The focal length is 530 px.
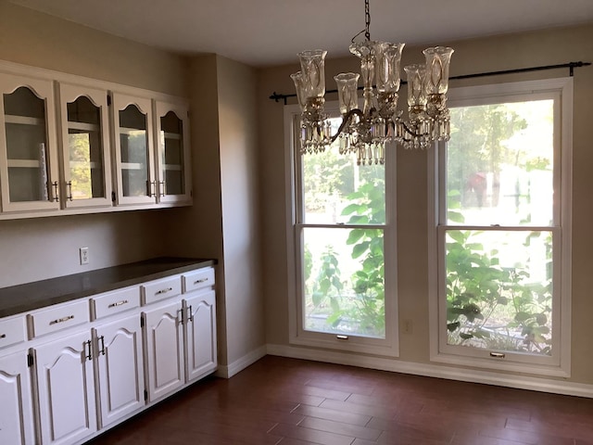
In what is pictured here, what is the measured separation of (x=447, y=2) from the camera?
9.45ft

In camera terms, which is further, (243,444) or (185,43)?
(185,43)

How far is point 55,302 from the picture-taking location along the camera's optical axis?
2.72m

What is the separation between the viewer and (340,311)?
4340 mm

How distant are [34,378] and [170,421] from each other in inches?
38.0

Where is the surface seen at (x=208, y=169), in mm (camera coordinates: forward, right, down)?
(3988, -666, -401)

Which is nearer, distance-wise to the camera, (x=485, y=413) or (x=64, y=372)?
(x=64, y=372)

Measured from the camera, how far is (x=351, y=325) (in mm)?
4297

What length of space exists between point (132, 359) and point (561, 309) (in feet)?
9.22

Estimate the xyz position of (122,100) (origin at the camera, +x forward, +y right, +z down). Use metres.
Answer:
(3.40, -1.11, -0.78)

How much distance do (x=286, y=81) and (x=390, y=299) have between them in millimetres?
1934

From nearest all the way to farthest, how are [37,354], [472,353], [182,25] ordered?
[37,354] → [182,25] → [472,353]

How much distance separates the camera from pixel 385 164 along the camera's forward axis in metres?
4.03

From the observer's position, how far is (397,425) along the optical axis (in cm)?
318

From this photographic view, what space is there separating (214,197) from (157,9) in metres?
1.46

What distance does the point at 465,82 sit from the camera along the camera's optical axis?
3695 millimetres

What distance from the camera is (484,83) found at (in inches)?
143

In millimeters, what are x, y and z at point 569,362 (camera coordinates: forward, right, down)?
(3574, 1841, 947)

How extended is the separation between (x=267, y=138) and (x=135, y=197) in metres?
1.32

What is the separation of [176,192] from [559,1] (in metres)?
2.72

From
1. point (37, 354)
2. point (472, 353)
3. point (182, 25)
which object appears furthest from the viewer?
point (472, 353)

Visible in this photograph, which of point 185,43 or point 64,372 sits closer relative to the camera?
point 64,372

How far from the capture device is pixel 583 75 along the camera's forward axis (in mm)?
3389
